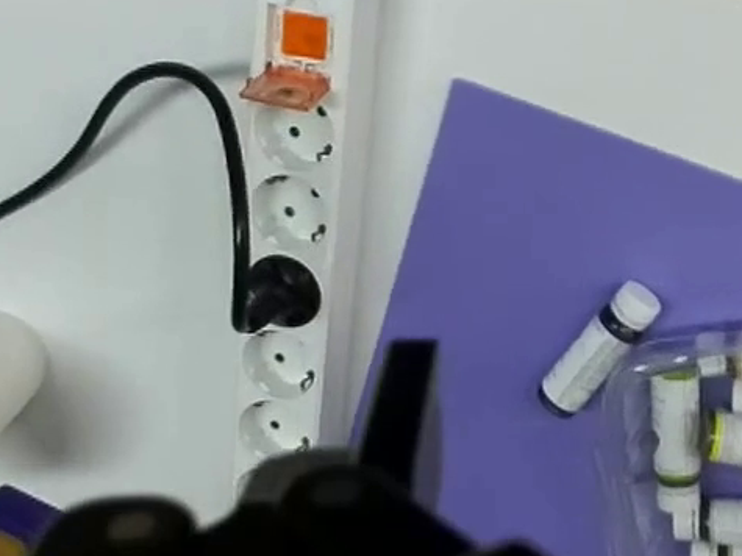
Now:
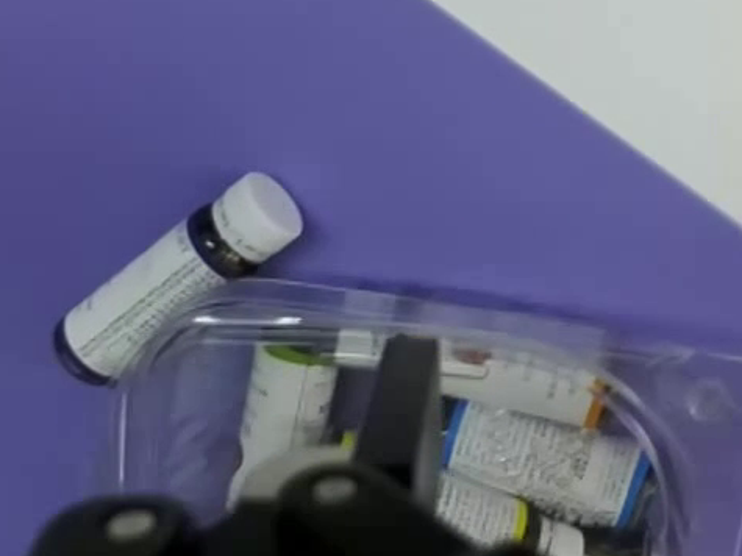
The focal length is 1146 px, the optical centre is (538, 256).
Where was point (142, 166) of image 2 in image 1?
[561, 292]
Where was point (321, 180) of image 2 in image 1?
[662, 272]
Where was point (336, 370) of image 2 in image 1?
[699, 380]
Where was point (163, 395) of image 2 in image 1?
[604, 415]
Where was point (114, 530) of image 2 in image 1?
on the gripper
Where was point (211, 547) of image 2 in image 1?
on the gripper
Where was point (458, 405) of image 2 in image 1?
out of view
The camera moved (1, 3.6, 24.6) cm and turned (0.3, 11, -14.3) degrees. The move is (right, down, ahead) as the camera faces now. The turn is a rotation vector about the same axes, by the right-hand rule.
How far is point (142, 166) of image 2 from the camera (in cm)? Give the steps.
Match in image 1: (561, 292)
Lens distortion: small
Corrected for the turn = (561, 292) rotated by (-0.3, -11, 14.3) degrees = (331, 276)
Disparity in x = 331 - 142 = 189 px
Pixels from centre = 331 - 538 = -207 px
Depth = (focal length · move right - pixels from centre · move ahead) / disparity = (1146 · 1 - (-207) · 24.6) / 189 = (1146 - (-5092.2)) / 189 = 6238.2 / 189 = 33.0 cm
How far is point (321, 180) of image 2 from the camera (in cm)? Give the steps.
Match in image 1: (662, 272)
Lens distortion: small
Corrected for the turn = (662, 272) rotated by (-0.3, -11, 14.3) degrees = (435, 281)
Disparity in x = 435 - 321 = 114 px
Pixels from centre = 435 - 538 = -103 px
Depth = (focal length · move right - pixels from centre · move ahead) / disparity = (1146 · 1 - (-103) · 24.6) / 114 = (1146 - (-2533.8)) / 114 = 3679.8 / 114 = 32.3 cm
